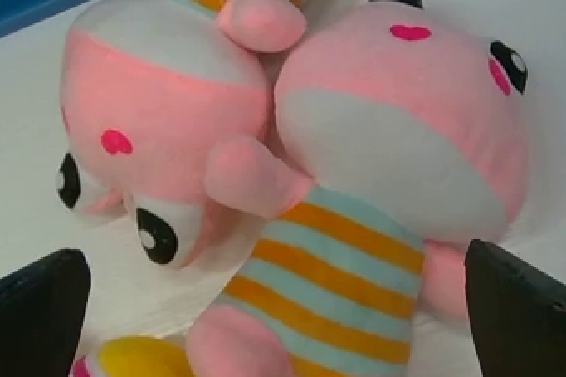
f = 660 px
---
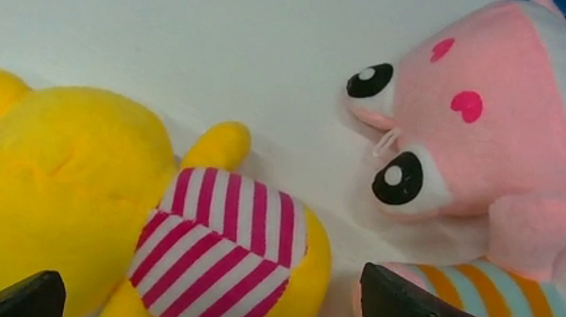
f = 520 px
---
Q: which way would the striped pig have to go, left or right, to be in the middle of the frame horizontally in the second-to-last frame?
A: right
